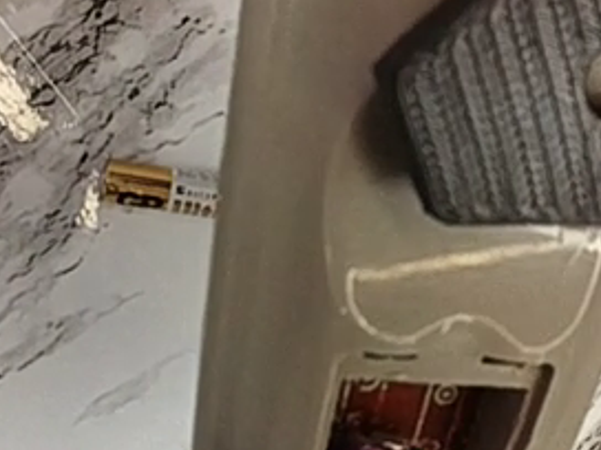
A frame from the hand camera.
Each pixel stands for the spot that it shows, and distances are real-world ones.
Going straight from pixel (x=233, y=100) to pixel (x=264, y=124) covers 5 mm.
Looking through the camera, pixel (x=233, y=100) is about 70 mm away.
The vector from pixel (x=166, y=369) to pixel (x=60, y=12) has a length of 91 mm.
